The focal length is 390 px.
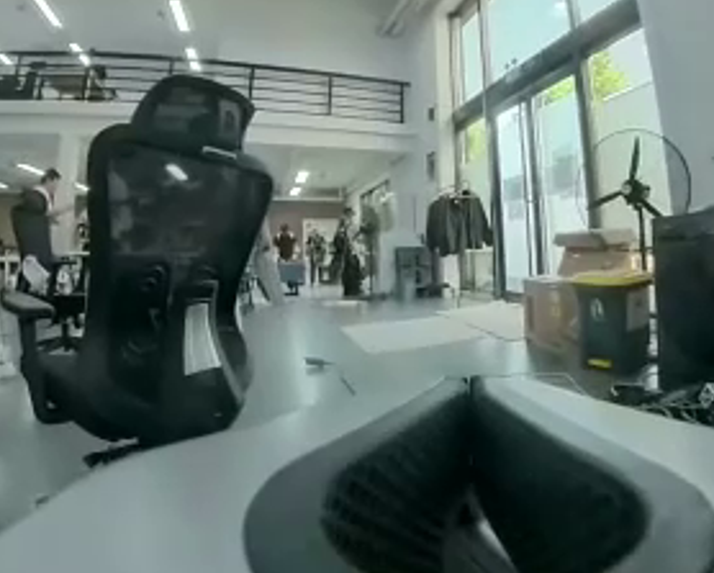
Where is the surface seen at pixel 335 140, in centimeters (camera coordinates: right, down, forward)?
(-44.5, -245.3, 639.7)

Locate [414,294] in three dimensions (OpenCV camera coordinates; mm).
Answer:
(896, 136, 6208)

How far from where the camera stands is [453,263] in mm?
6026

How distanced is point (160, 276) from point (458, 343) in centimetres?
263.4

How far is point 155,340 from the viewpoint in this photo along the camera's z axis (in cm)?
89.9

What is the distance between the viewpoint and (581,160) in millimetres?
3312

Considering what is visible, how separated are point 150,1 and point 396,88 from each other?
15.200 feet

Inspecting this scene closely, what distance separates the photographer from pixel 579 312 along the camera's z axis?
2244 mm

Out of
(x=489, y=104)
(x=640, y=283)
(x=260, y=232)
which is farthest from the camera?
(x=489, y=104)

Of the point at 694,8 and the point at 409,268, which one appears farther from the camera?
the point at 409,268

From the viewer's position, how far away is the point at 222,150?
3.053ft

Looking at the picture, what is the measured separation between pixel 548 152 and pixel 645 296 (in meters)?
2.540

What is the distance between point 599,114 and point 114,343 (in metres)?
3.955

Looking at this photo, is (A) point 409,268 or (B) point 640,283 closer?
(B) point 640,283

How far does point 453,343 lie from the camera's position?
3.182 metres

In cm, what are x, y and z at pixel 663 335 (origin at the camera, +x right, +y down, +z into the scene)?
(144.3, 31.7, 153.6)

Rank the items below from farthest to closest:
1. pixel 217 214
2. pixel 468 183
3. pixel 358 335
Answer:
1. pixel 468 183
2. pixel 358 335
3. pixel 217 214

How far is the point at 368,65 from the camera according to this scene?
638.8cm

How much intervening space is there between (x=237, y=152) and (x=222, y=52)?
20.745 ft

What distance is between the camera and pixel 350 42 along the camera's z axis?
6.234 metres

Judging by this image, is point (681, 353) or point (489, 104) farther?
point (489, 104)

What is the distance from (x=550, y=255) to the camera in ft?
13.223

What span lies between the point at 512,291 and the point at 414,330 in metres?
1.788
